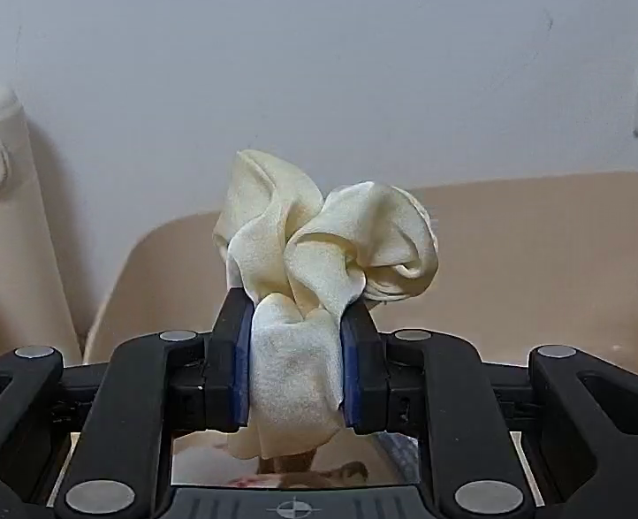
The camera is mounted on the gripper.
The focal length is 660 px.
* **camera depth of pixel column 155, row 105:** 14.2 in
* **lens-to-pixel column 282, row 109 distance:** 15.0 in
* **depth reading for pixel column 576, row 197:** 13.2 in
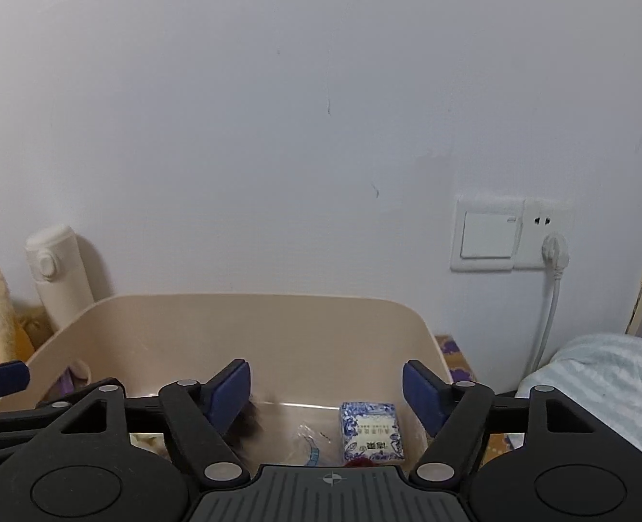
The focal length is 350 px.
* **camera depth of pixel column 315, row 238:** 14.9 in
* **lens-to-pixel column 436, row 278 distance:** 15.9 in
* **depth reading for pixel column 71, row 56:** 10.9 in
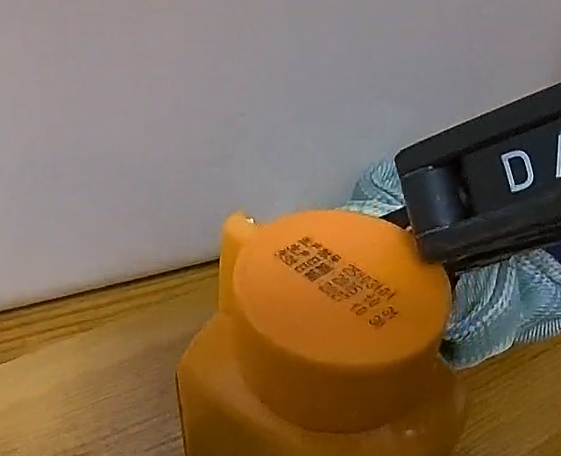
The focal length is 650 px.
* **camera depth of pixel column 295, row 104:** 6.5 in
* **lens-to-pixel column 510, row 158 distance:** 3.5 in
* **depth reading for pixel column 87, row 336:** 7.8 in
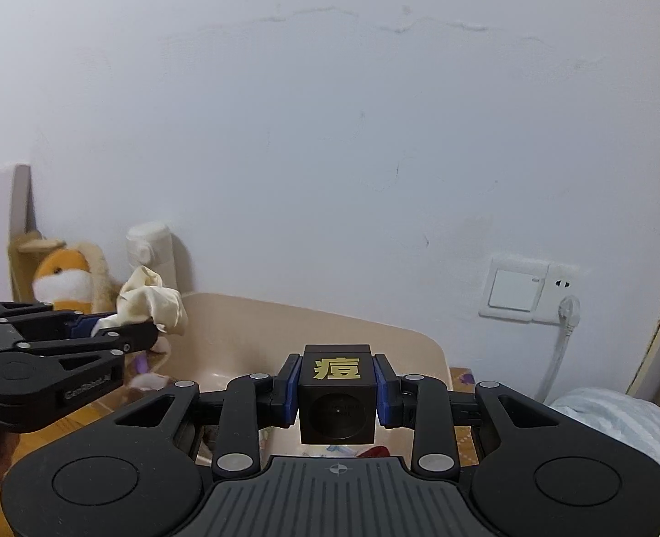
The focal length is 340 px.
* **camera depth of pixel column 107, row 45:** 14.0 in
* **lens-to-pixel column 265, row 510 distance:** 1.7 in
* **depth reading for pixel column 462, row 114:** 13.8 in
